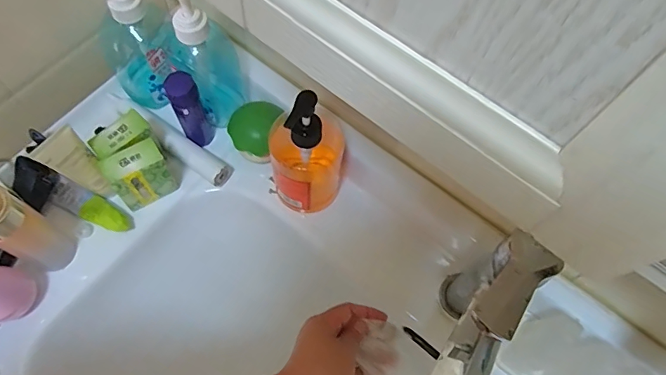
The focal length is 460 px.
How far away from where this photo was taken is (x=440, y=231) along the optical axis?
509 millimetres

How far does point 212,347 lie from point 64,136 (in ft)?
0.902

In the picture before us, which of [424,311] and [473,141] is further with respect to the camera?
[424,311]

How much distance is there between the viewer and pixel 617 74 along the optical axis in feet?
0.467

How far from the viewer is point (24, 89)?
52.1cm

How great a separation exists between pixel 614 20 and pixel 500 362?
42.4 centimetres

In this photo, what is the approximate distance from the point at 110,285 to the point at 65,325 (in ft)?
0.198

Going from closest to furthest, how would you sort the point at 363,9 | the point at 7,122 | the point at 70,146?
1. the point at 363,9
2. the point at 70,146
3. the point at 7,122

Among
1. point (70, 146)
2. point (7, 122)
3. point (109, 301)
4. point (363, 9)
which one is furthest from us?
point (7, 122)

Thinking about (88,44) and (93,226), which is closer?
(93,226)

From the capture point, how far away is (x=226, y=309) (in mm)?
522

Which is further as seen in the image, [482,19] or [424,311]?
[424,311]

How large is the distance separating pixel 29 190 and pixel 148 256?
0.151 m

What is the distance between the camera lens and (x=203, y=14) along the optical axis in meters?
0.452

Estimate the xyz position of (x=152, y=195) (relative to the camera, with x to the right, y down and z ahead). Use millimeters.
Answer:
(-205, 10, 505)

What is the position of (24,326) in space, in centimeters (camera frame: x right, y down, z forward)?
(-32.8, 14.7, 45.9)

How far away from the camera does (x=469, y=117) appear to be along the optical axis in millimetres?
190

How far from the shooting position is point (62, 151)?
0.418m

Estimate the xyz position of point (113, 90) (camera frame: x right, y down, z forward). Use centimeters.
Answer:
(-27.7, -12.1, 56.3)

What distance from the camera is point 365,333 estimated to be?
0.441m

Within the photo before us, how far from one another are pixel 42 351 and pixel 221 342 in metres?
0.185

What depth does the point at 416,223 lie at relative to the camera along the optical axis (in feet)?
1.703

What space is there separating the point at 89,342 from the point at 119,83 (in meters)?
0.311
